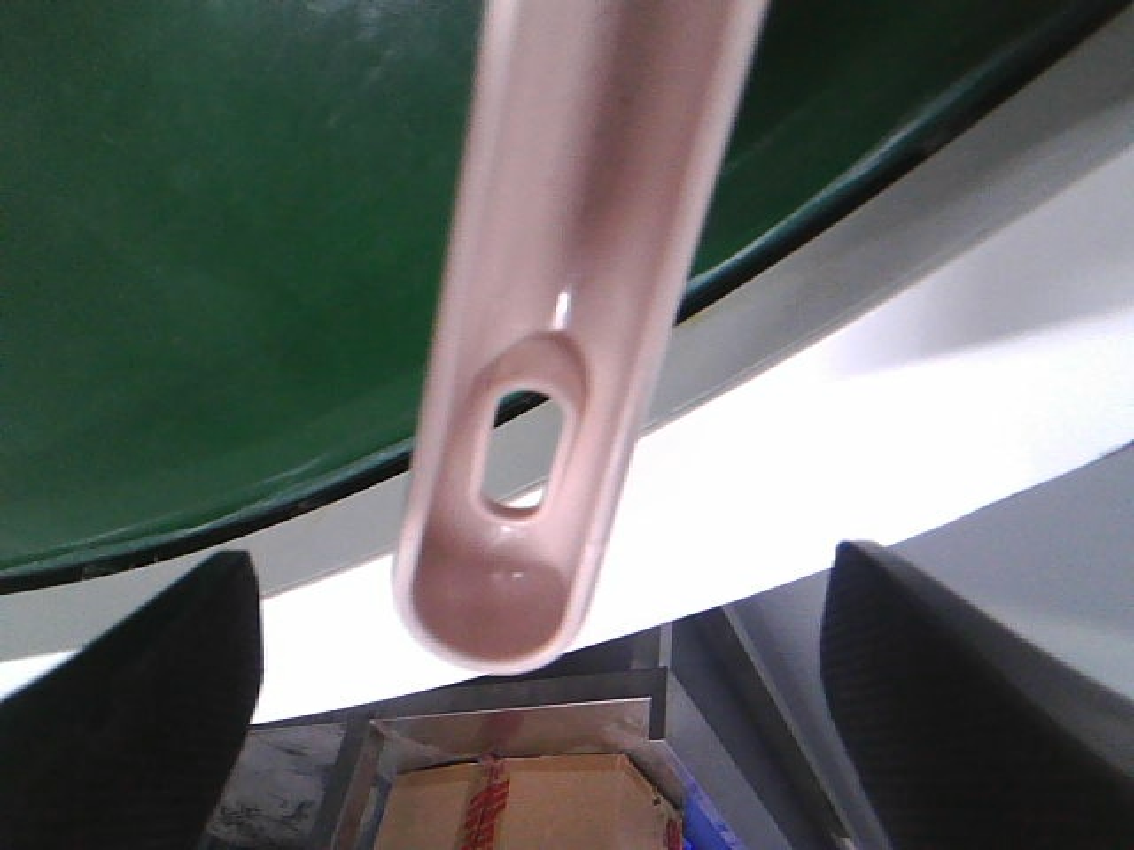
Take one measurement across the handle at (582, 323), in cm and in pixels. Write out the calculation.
Physical span ≈ 3.1 cm
Opposite edges: (446, 285), (664, 347)
Span in pixels = √((664 - 446)² + (347 - 285)²) = 227 px
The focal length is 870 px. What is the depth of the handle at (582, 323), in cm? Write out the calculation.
Distance = focal length · physical span / span in pixels = 870 · 3.1 / 227 = 11.9 cm
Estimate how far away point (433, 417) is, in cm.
12.3
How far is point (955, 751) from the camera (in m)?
0.088
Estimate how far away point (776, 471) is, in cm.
18.3
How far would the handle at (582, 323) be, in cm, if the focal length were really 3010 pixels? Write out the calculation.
Distance = focal length · physical span / span in pixels = 3010 · 3.1 / 227 = 41.1 cm
